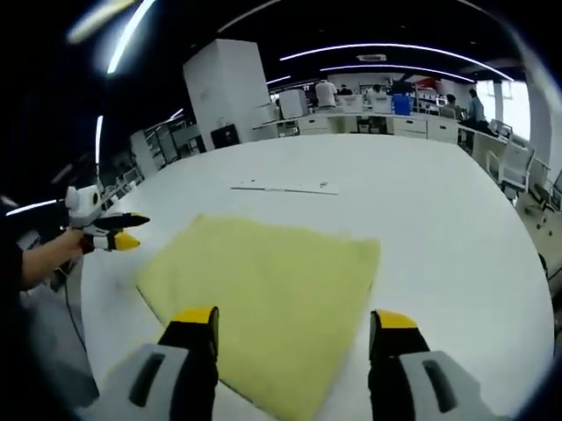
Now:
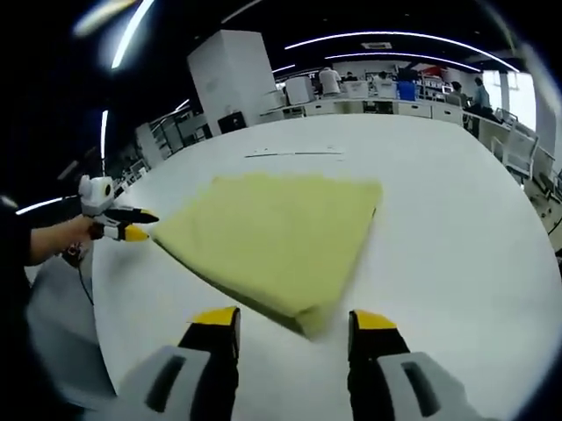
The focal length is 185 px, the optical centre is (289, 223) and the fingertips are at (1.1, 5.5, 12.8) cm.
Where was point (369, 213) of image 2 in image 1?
[366, 288]
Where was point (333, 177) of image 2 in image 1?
[324, 233]
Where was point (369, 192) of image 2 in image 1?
[366, 258]
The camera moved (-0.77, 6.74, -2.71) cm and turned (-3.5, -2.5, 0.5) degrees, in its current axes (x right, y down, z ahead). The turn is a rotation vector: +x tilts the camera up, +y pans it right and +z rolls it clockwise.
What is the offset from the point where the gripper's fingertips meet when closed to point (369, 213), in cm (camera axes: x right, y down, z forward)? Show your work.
Match in image 1: (366, 288)
Lens distortion: too large to triangulate
Depth by eye ~ 19.4 cm
Right of the camera ~ 9.0 cm
Down from the camera ~ -1.1 cm
Offset = (right, down, depth) - fingertips = (9.0, -1.1, 19.4) - (1.1, 5.5, 12.8) = (7.9, -6.6, 6.6) cm
Between the fingers? no
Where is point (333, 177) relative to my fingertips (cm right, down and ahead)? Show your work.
Match in image 1: (324, 233)
Lens distortion: small
Without the rotation = (324, 233) rotated by (3.5, 2.5, -0.5) degrees = (332, 221)
Parallax in y = 221 - 177 = 44 px
Pixels from centre = 221 - 223 = -2 px
Depth = (focal length * move down - pixels from centre * move ahead) / parallax = (185 * 6.74 - (-2) * (-2.71)) / 44 = (1246.9 - 5.42) / 44 = 1241.48 / 44 = 28.2 cm
Right of the camera ~ 7.0 cm
Down from the camera ~ -7.3 cm
Offset = (right, down, depth) - fingertips = (7.0, -7.3, 28.2) - (1.1, 5.5, 12.8) = (5.9, -12.8, 15.4) cm
Between the fingers? no
